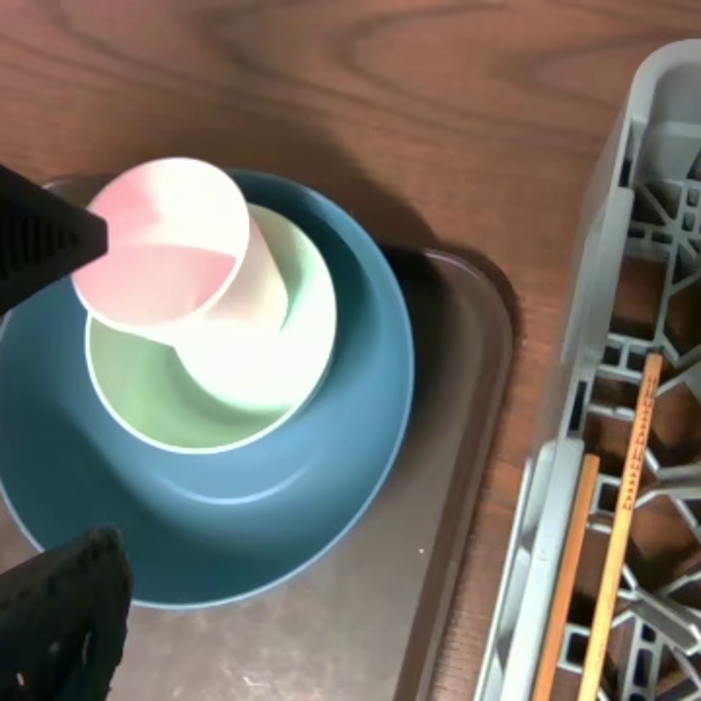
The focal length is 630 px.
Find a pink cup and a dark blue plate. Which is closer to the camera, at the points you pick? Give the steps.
Pink cup: pixel (182, 285), depth ≈ 26.8 cm
Dark blue plate: pixel (228, 516), depth ≈ 31.2 cm
Depths: 26.8 < 31.2
Answer: pink cup
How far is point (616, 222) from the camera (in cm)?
23.0
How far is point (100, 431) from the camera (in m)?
0.325
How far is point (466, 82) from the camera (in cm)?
36.5
